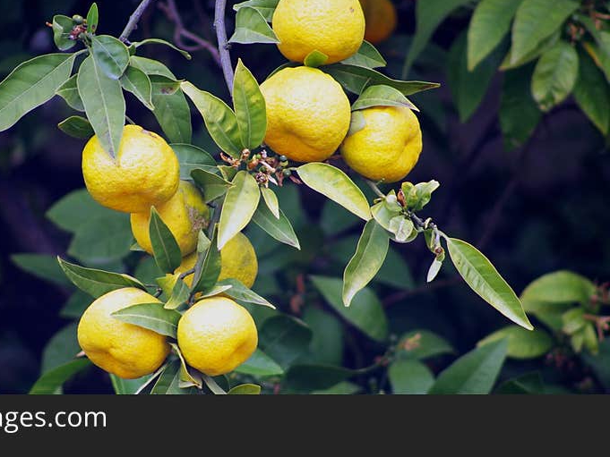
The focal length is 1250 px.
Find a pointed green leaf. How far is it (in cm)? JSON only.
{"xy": [21, 93], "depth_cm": 78.8}
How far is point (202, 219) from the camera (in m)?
0.82
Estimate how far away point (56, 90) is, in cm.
77.6
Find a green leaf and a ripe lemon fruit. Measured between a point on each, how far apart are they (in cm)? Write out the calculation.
Green leaf: pixel (372, 78), depth ≈ 81.6 cm
Ripe lemon fruit: pixel (131, 171), depth ≈ 76.1 cm
Difference in the image plane ≈ 16.5 cm
Depth difference = 81.6 − 76.1 = 5.5 cm
Total distance = √(difference in the image plane² + depth difference²) = √(16.5² + 5.5²) = 17.4 cm
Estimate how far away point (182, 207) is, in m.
0.81
